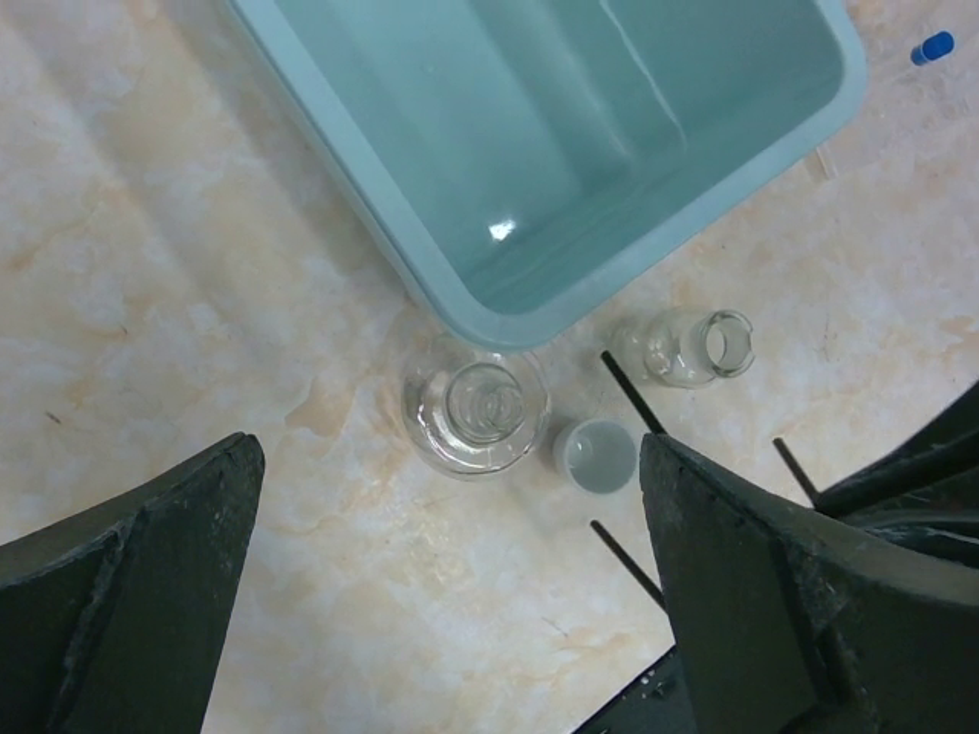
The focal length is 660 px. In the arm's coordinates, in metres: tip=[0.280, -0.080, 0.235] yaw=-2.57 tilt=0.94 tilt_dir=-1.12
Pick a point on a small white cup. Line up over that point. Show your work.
Small white cup: pixel (597, 454)
Where the gripper would land: (382, 427)
Offset right in the image ≈ 0.119 m
Offset up in the image ≈ -0.016 m
Image right, in the arm's axes = (cos(yaw), sin(yaw)) = (cos(-2.57), sin(-2.57)) = (-0.841, -0.541)
Image up, in the arm's axes = (-sin(yaw), cos(yaw)) = (0.541, -0.841)
Move = offset right · image right + offset up · image up = 0.119 · (-0.841, -0.541) + (-0.016) · (0.541, -0.841) = (-0.109, -0.051) m
New position = tip + move = (0.280, -0.080) + (-0.109, -0.051) = (0.171, -0.131) m
Length of the move = √((-0.109)² + (-0.051)²) = 0.120 m
Lined up to begin with (within 0.02 m)? 0.120 ≥ 0.02, so no
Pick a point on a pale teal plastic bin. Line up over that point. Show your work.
Pale teal plastic bin: pixel (543, 133)
Where the gripper would land: (382, 427)
Offset right in the image ≈ 0.093 m
Offset up in the image ≈ 0.173 m
Image right, in the arm's axes = (cos(yaw), sin(yaw)) = (cos(-2.57), sin(-2.57)) = (-0.841, -0.541)
Image up, in the arm's axes = (-sin(yaw), cos(yaw)) = (0.541, -0.841)
Move = offset right · image right + offset up · image up = 0.093 · (-0.841, -0.541) + 0.173 · (0.541, -0.841) = (0.015, -0.196) m
New position = tip + move = (0.280, -0.080) + (0.015, -0.196) = (0.295, -0.276) m
Length of the move = √(0.015² + (-0.196)²) = 0.197 m
Lined up to begin with (within 0.02 m)? 0.197 ≥ 0.02, so no
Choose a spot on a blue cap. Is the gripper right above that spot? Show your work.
Blue cap: pixel (939, 45)
Where the gripper would land: (382, 427)
Offset right in the image ≈ 0.295 m
Offset up in the image ≈ 0.207 m
Image right, in the arm's axes = (cos(yaw), sin(yaw)) = (cos(-2.57), sin(-2.57)) = (-0.841, -0.541)
Image up, in the arm's axes = (-sin(yaw), cos(yaw)) = (0.541, -0.841)
Move = offset right · image right + offset up · image up = 0.295 · (-0.841, -0.541) + 0.207 · (0.541, -0.841) = (-0.136, -0.334) m
New position = tip + move = (0.280, -0.080) + (-0.136, -0.334) = (0.144, -0.414) m
Length of the move = √((-0.136)² + (-0.334)²) = 0.361 m
Lined up (within 0.02 m)? 0.361 ≥ 0.02, so no
